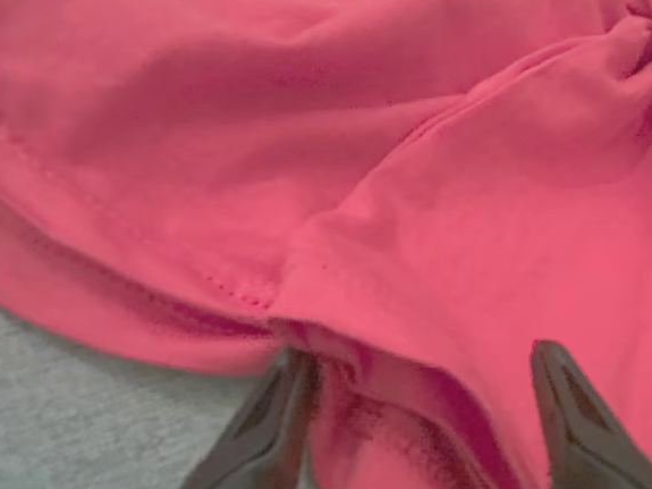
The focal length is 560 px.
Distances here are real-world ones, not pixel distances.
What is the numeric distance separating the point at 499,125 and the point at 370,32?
0.127 ft

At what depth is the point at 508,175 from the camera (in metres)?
0.14

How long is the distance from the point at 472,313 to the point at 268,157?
0.06 metres

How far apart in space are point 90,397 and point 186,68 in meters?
0.07

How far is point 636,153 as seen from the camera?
158 mm

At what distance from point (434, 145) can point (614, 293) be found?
0.06 metres

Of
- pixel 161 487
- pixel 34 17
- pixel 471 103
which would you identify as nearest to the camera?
pixel 161 487

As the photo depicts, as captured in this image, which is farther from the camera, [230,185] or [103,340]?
[230,185]

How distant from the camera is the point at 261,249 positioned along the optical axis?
0.387ft

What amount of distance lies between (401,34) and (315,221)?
0.183 feet

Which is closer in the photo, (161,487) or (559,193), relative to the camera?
(161,487)

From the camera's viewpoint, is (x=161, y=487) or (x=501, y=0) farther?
(x=501, y=0)

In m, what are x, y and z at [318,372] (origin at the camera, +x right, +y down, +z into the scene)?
(-0.001, 0.024, 0.102)

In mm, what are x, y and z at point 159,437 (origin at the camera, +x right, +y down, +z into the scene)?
(-29, 33, 98)

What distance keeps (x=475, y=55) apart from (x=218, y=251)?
0.289 feet

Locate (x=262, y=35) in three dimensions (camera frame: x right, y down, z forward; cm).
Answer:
(-1.3, -4.4, 12.8)

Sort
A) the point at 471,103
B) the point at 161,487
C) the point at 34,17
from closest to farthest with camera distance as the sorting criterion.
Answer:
1. the point at 161,487
2. the point at 34,17
3. the point at 471,103

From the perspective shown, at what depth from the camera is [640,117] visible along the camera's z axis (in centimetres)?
15.8

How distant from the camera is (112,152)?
4.69 inches

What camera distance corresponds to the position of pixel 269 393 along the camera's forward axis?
0.09 metres

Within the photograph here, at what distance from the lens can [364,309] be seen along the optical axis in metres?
0.10

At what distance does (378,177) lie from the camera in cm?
12.9

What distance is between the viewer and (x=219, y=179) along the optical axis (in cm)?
12.6
